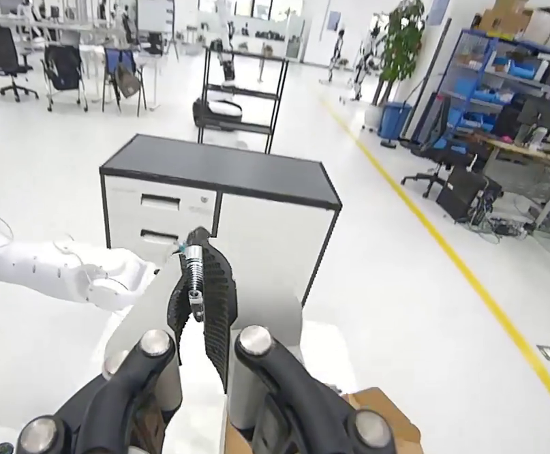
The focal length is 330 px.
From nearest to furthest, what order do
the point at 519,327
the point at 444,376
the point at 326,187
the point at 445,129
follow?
1. the point at 326,187
2. the point at 444,376
3. the point at 519,327
4. the point at 445,129

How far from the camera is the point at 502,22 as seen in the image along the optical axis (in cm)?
451.5

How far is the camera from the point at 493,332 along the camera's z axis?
2.144 m

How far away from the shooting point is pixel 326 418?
6.8cm

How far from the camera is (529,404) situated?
67.11 inches

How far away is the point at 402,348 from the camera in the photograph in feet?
6.081

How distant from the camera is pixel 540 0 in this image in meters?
4.570

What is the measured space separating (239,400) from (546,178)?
4630mm

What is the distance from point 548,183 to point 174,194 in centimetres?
420.5

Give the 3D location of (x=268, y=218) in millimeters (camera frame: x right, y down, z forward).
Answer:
(-32, -27, 1067)

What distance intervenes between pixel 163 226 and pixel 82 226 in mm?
1346

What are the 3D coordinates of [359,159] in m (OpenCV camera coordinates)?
(1.080, -0.904, 4.701)

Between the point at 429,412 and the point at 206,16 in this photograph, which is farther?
the point at 206,16

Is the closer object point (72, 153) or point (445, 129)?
point (72, 153)

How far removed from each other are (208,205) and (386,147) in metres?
4.811

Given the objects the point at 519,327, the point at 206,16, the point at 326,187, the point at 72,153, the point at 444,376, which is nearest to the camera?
the point at 326,187

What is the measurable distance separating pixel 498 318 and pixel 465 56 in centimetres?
422.5

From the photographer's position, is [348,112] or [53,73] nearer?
[53,73]

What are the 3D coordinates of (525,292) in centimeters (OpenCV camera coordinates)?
(188.5, 49.3, 265.4)

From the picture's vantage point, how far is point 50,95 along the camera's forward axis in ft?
13.562

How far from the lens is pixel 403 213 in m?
3.446

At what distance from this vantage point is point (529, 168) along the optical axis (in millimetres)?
3672

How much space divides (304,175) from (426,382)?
49.64 inches
